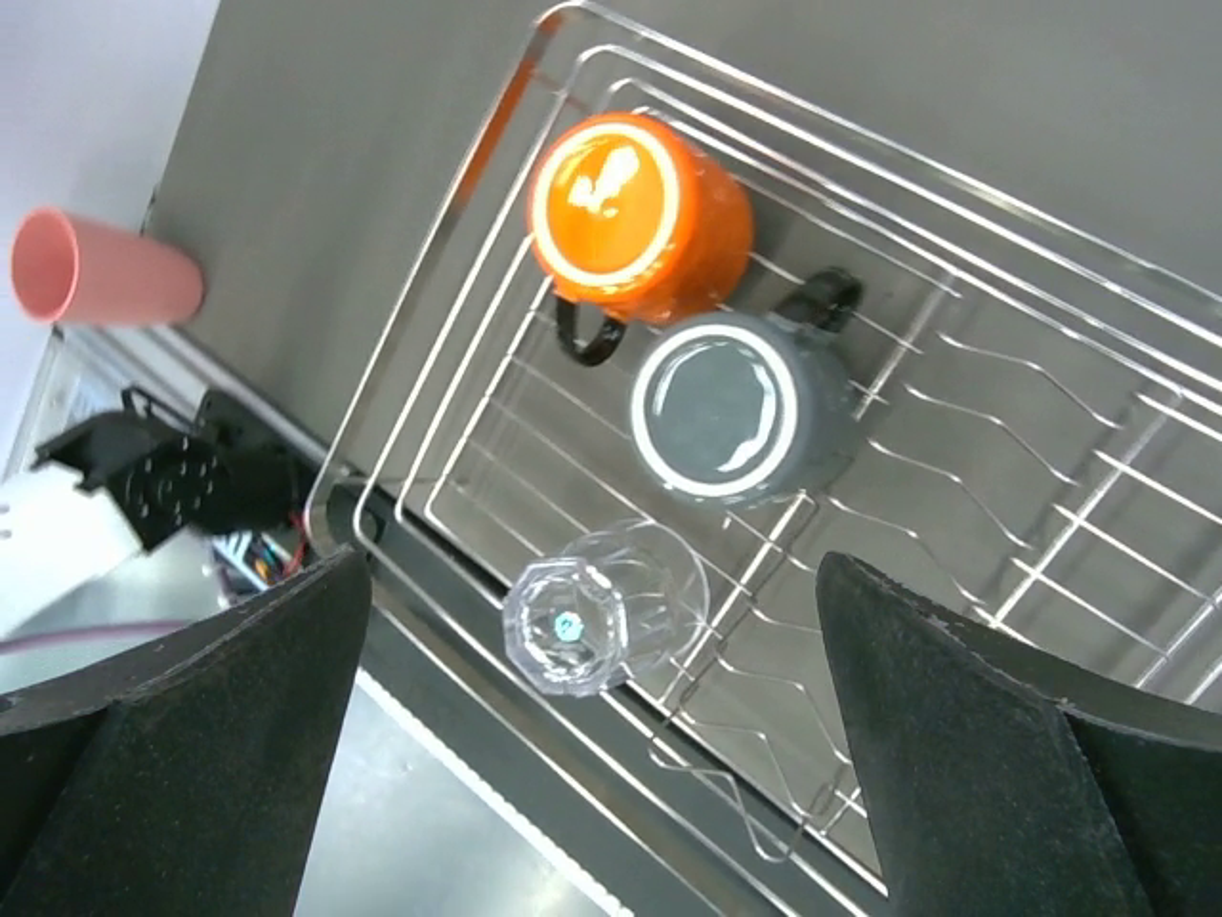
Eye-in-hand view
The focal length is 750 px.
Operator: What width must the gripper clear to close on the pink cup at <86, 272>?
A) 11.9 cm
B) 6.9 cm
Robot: B) 6.9 cm
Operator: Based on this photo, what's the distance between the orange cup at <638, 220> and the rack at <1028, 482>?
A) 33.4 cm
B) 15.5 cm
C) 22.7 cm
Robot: C) 22.7 cm
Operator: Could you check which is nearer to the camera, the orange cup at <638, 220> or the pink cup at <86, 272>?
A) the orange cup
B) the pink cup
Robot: A) the orange cup
